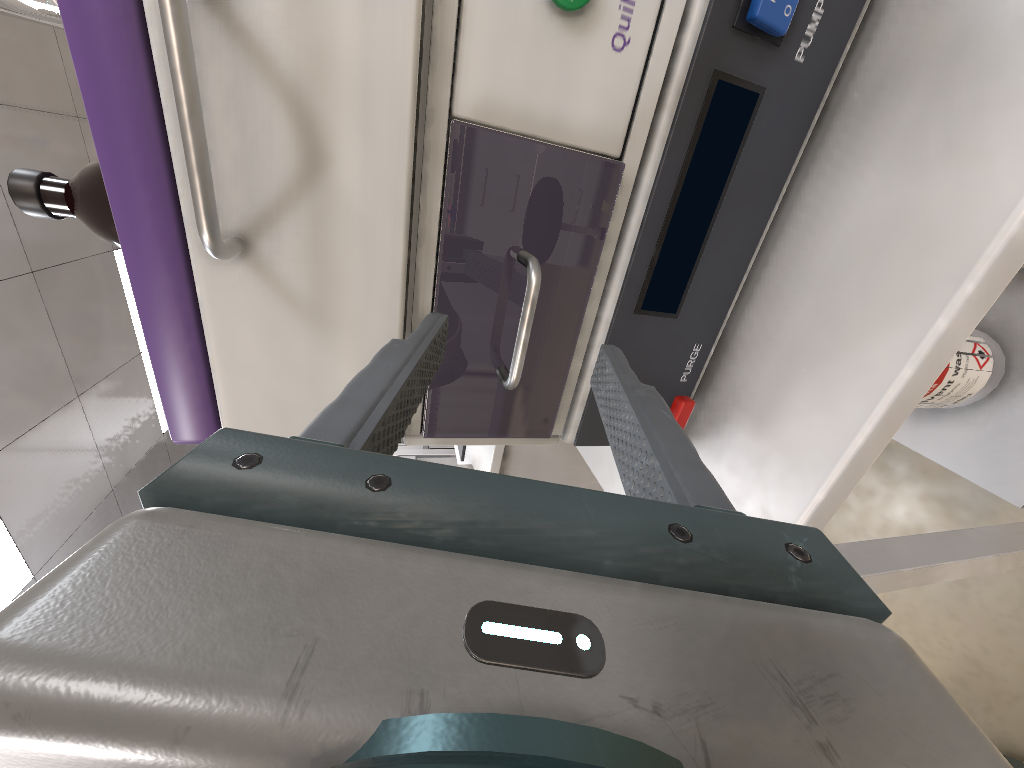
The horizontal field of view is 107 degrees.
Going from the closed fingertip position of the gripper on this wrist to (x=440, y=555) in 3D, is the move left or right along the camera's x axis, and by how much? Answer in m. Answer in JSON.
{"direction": "left", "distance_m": 0.017}

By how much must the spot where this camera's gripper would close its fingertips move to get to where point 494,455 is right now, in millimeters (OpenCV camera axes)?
(-54, 217, 848)

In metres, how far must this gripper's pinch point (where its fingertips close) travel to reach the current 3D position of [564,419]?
0.131

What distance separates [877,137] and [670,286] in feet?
0.461

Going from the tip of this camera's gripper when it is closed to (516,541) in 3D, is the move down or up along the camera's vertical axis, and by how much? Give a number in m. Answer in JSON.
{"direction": "down", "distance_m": 0.046}

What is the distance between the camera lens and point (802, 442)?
0.266m

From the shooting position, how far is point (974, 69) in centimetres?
19.4

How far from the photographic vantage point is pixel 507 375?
26.1 cm

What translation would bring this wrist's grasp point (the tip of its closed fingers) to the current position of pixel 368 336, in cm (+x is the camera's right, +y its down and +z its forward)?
(-9.4, -1.1, 2.9)

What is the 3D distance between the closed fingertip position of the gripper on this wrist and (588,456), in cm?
37.9

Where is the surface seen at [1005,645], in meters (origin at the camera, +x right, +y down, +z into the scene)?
(0.890, 0.472, 0.687)

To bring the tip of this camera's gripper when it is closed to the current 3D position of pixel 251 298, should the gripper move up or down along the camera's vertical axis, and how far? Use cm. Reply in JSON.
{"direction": "up", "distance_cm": 2.9}

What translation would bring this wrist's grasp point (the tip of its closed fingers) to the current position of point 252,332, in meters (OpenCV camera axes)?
(-0.155, -0.011, 0.012)

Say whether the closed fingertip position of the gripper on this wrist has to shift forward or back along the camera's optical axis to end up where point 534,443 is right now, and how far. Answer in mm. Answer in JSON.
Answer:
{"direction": "forward", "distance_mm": 120}

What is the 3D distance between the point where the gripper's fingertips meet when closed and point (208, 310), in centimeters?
17.3

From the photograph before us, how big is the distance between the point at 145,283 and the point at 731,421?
41.0cm

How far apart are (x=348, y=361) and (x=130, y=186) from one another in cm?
12.9

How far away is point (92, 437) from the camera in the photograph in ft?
6.418

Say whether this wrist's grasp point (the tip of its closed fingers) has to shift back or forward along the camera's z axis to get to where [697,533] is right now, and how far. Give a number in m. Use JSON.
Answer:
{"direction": "back", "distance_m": 0.133}

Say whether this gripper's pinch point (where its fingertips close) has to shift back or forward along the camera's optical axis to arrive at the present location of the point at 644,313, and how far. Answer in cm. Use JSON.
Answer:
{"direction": "forward", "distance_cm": 8.0}
